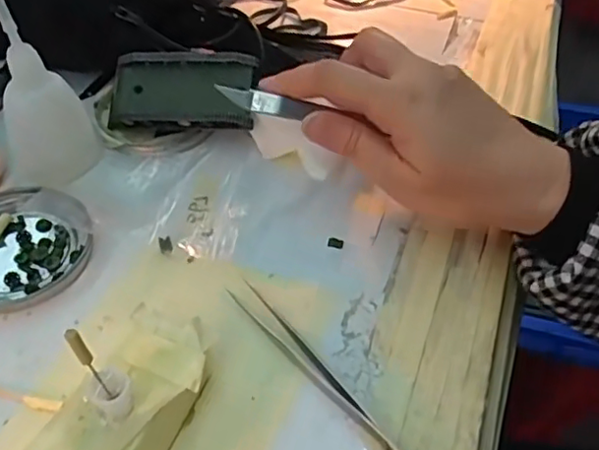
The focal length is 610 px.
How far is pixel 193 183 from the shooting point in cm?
35.0

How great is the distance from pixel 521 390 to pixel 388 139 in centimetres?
59.9

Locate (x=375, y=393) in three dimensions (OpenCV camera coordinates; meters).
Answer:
(0.034, 0.076, 0.271)

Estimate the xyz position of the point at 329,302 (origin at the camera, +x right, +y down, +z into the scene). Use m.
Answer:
(0.015, 0.039, 0.304)

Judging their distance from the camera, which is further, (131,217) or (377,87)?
(131,217)

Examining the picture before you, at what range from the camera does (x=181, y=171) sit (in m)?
0.357

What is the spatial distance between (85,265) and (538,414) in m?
0.648

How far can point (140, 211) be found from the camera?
13.06 inches

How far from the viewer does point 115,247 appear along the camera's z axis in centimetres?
31.5

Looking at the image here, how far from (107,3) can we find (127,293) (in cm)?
19.6

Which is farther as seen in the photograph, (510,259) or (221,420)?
(510,259)

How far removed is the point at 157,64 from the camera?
0.379 metres

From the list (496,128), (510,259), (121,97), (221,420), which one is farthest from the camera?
(121,97)

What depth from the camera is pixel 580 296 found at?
0.290m

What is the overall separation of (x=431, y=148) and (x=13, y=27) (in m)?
0.212

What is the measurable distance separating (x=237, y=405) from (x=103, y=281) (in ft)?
0.314

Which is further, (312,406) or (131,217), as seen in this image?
(131,217)

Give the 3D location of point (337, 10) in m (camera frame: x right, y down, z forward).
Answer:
(0.031, -0.174, 0.495)

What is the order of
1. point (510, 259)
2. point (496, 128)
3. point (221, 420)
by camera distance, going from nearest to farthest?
point (221, 420) → point (496, 128) → point (510, 259)

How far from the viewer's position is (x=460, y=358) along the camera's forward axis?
28.3 centimetres

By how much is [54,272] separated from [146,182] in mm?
72

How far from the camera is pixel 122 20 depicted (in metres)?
0.387

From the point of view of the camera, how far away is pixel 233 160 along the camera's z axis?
368mm
